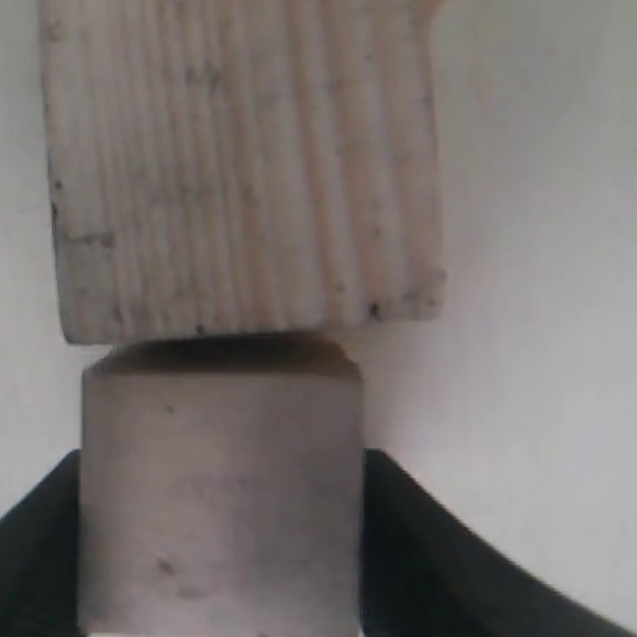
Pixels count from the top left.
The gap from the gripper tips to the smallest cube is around 3.0 centimetres.
